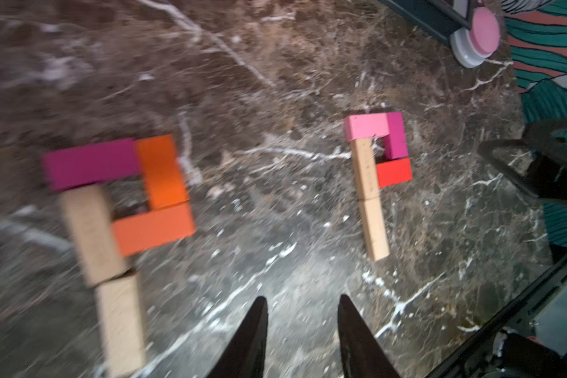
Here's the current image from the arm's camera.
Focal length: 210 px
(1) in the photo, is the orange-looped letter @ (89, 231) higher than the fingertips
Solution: Yes.
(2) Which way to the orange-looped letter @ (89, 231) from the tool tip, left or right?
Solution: Left.
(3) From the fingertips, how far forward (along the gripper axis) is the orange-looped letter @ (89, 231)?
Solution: 7.9 centimetres.
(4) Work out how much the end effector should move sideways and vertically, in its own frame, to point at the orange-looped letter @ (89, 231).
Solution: Left by 17.3 centimetres / down by 2.3 centimetres.
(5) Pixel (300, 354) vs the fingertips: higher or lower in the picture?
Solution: Lower.
